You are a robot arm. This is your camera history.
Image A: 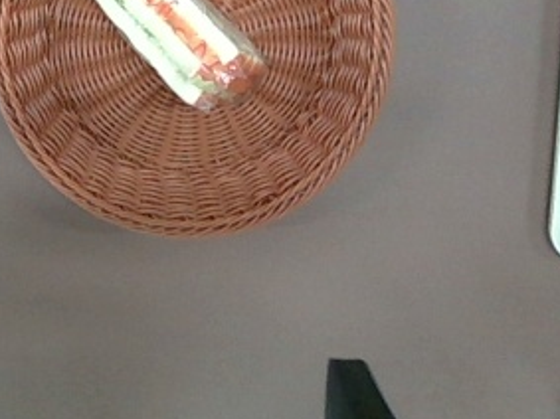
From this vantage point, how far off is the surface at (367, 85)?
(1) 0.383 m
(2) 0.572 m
2

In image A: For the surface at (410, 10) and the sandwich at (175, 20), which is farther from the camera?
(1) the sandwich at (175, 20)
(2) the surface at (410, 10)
2

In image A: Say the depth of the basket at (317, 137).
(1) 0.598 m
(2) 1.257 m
1

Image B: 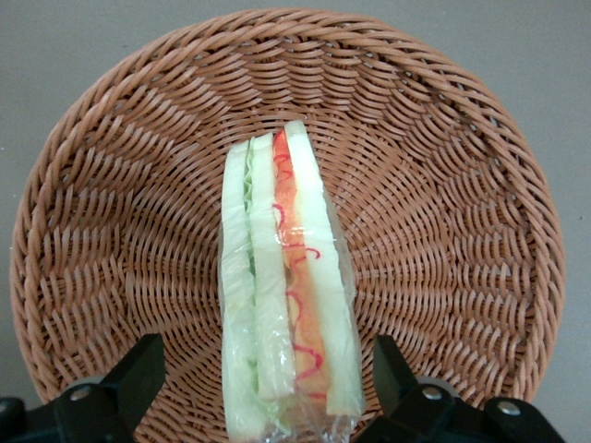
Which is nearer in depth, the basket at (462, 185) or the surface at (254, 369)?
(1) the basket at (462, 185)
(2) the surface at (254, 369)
2

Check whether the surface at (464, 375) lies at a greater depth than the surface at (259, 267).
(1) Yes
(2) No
1

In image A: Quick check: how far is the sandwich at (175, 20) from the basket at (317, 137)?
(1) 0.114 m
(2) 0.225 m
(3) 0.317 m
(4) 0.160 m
4

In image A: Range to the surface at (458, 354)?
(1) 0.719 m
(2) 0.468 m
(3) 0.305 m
1

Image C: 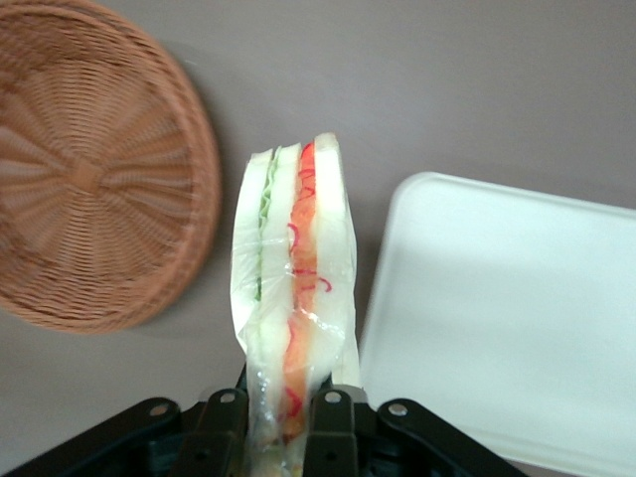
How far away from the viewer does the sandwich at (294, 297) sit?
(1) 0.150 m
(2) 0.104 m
1

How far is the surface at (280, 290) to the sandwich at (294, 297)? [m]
0.007 m

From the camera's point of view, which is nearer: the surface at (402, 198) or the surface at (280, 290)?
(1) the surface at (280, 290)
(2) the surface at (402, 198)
1

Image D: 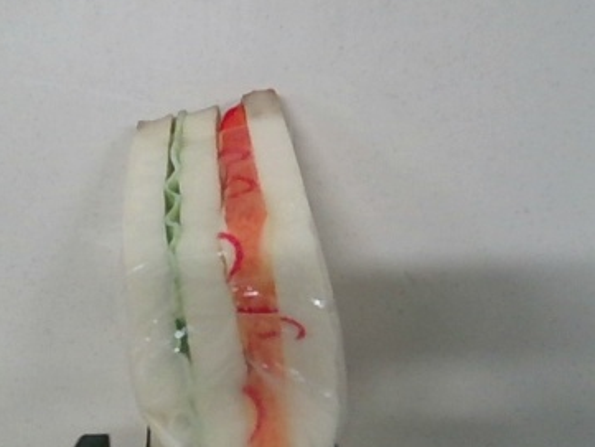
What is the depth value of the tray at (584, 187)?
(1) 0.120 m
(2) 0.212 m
2

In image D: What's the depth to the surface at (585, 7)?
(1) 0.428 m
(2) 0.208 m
2

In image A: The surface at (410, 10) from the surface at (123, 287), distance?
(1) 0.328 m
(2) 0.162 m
1

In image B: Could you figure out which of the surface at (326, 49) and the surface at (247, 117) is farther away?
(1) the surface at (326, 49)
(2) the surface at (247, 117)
2

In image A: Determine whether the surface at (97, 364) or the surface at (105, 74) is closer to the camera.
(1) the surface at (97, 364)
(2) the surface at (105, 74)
2

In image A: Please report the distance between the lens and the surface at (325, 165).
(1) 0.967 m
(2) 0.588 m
2

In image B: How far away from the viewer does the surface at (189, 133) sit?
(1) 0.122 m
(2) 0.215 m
2

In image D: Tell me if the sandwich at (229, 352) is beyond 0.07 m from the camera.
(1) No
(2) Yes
2

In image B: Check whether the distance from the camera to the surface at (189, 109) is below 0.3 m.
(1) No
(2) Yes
2

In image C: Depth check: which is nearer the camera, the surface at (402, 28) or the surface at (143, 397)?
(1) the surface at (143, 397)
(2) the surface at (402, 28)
2

